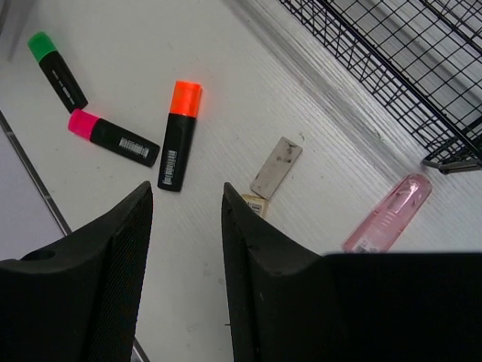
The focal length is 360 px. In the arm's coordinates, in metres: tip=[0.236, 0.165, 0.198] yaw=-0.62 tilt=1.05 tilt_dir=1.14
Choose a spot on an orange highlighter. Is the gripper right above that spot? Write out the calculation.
Orange highlighter: at (180, 138)
Where the gripper would land: (258, 194)
Offset right in the image ≈ -0.072 m
Offset up in the image ≈ 0.053 m
Image right, in the arm's axes = (cos(yaw), sin(yaw)) = (cos(-0.62), sin(-0.62)) = (0.814, -0.581)
Image up, in the arm's axes = (-sin(yaw), cos(yaw)) = (0.581, 0.814)
Move = offset right × image right + offset up × image up = -0.072 × (0.814, -0.581) + 0.053 × (0.581, 0.814) = (-0.028, 0.085) m
New position = tip + move = (0.236, 0.165) + (-0.028, 0.085) = (0.208, 0.250) m
Length of the move = √((-0.028)² + 0.085²) = 0.089 m
Lined up (within 0.02 m)? 0.089 ≥ 0.02, so no
